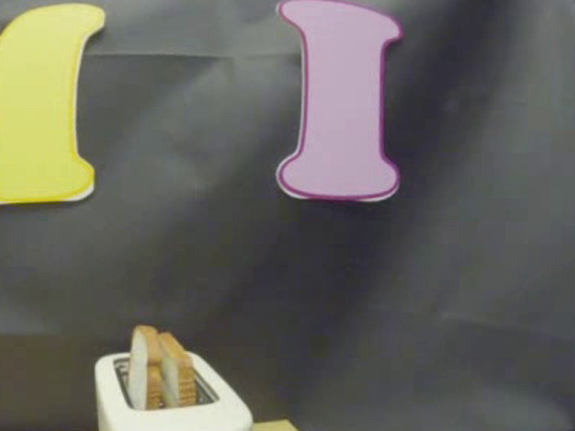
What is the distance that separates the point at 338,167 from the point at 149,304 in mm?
290

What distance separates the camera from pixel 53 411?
0.502 metres

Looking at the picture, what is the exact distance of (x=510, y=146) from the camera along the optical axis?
2.075 ft

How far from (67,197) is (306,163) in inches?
10.74

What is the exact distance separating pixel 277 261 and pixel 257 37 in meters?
0.319

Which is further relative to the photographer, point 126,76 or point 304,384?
point 304,384

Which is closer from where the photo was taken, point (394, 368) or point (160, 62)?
point (160, 62)

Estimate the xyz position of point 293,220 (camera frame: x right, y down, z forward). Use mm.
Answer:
(7, 6, 562)

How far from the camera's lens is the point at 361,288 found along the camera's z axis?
610mm

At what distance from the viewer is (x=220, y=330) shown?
558 mm

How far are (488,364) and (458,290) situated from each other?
12.8cm

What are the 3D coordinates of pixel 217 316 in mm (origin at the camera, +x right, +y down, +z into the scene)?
(-84, 137, 553)

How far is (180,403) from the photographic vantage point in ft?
1.228

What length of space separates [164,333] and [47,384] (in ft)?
0.615

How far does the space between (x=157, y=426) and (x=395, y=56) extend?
0.562 m

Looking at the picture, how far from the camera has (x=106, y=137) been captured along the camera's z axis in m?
0.508

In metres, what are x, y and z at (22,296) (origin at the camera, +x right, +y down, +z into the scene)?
(-0.307, 0.090, 0.480)

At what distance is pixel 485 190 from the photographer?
628 millimetres

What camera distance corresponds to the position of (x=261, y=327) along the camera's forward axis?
578 mm

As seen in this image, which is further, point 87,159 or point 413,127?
point 413,127

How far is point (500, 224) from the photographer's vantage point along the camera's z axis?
2.051 ft
